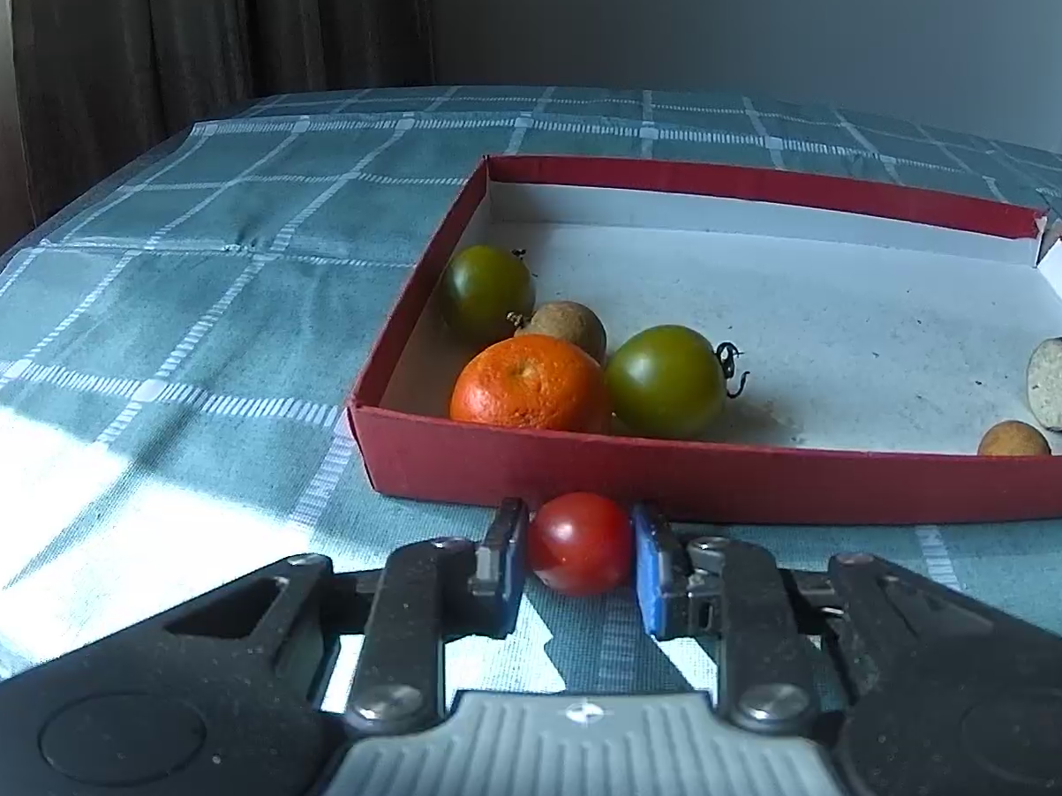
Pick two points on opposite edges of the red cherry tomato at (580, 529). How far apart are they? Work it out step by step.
True size: about 2.3 cm
Endpoints: (580, 492), (580, 595)
Size in pixels = 595 - 492 = 103 px
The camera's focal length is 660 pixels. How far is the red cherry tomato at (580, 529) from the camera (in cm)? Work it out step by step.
Distance = focal length * true size / size in pixels = 660 * 2.3 / 103 = 14.7 cm
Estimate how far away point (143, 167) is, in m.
0.431
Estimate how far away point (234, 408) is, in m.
0.206
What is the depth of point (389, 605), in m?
0.081
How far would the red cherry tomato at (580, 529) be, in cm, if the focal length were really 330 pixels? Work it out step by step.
Distance = focal length * true size / size in pixels = 330 * 2.3 / 103 = 7.4 cm
